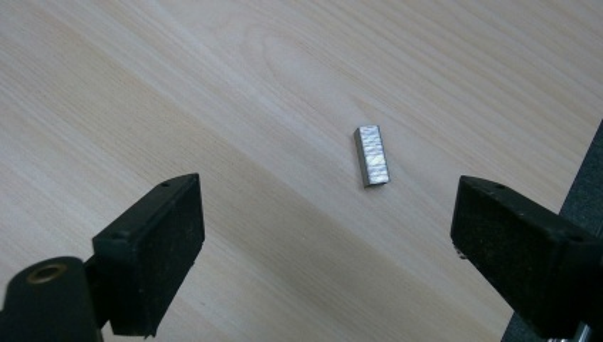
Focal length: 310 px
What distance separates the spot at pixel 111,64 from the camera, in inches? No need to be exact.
approximately 7 in

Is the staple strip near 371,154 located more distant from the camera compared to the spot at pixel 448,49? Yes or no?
no

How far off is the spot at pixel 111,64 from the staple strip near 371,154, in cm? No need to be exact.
approximately 16 cm

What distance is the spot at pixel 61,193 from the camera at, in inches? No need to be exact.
approximately 6 in

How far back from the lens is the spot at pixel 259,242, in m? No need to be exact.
approximately 0.17 m

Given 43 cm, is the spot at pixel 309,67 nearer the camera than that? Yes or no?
yes

